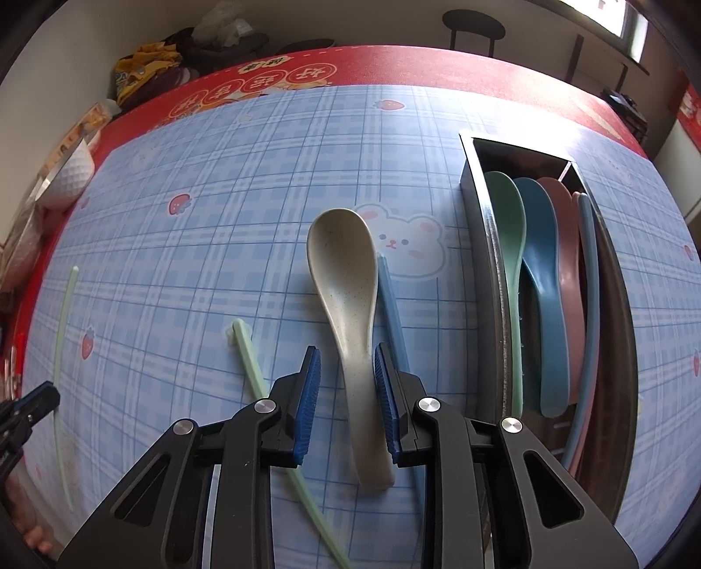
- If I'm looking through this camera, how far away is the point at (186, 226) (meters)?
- around 0.187 m
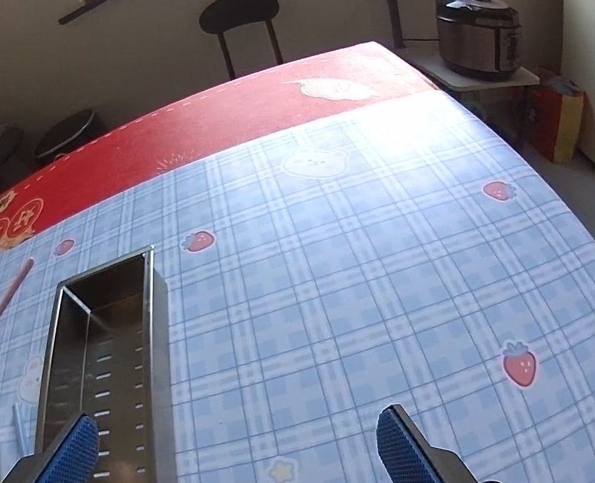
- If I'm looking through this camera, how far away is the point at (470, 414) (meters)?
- around 0.192 m
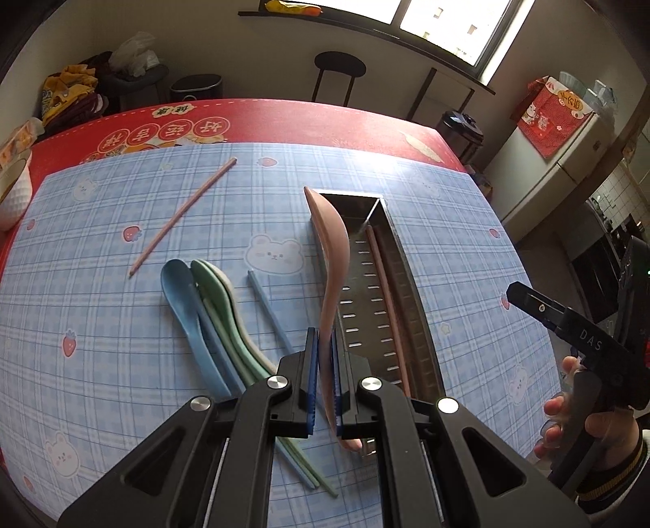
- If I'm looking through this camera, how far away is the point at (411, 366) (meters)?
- around 0.240 m
